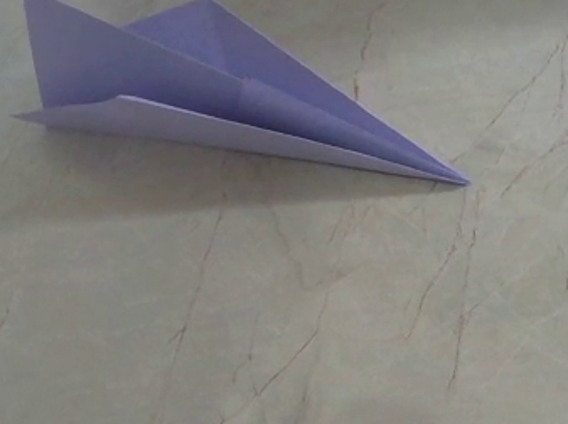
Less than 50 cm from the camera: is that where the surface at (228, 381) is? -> Yes.
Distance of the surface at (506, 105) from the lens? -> 26.6 cm.
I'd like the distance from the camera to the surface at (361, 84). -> 29.0 cm.
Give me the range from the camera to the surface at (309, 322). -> 23.4 cm.
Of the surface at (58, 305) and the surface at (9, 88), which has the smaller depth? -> The surface at (58, 305).
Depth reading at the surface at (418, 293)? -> 23.1 cm.
